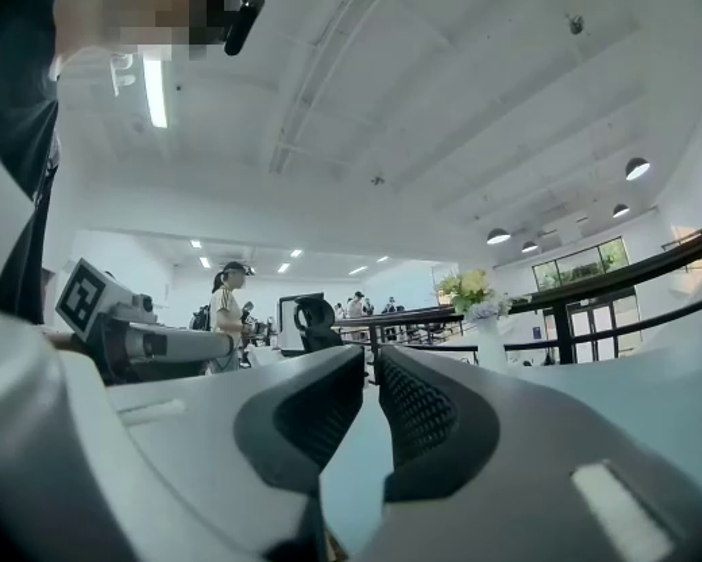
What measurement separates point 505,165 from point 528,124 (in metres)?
1.06

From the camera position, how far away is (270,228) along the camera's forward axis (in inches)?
122.10

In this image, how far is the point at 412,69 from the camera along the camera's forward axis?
161.4cm

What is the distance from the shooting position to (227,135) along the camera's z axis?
2.29 meters

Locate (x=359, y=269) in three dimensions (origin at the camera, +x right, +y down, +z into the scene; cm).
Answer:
(24.4, -32.0, 578.0)

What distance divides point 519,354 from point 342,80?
8.00 metres

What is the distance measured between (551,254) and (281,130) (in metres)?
7.28

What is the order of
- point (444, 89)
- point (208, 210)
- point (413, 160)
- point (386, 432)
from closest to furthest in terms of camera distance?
point (386, 432)
point (444, 89)
point (208, 210)
point (413, 160)

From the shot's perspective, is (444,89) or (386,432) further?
(444,89)

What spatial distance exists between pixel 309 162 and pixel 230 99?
63.49 inches

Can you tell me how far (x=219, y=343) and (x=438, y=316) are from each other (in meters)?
1.20

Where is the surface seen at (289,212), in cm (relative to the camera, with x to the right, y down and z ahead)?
(-104.6, -111.7, 325.6)

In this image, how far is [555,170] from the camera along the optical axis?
2.87m

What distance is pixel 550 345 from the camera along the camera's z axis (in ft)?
2.20

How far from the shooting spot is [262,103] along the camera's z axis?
6.215 feet

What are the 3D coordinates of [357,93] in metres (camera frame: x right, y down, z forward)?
(0.025, -2.380, 1.987)

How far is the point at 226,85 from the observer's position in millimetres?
1554

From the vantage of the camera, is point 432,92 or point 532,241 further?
point 532,241

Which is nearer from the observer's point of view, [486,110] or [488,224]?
[486,110]

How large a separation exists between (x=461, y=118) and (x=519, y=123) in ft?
3.73

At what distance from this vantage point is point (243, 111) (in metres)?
1.97

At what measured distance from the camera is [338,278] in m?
5.94

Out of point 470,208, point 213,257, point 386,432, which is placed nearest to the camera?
point 386,432
